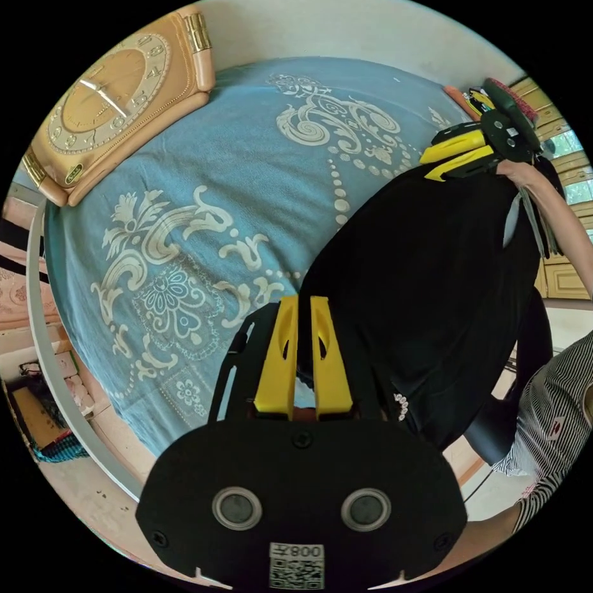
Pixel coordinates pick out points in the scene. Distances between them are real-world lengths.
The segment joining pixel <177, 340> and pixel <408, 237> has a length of 28.0 cm.
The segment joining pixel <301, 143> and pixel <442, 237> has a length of 21.9 cm.
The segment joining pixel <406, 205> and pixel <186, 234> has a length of 25.5 cm.
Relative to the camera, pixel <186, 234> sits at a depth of 16.7 cm.
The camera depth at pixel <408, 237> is 17.8 cm.
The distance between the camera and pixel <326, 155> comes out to 18.4 cm.
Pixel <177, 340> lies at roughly 16.4 cm from the camera.
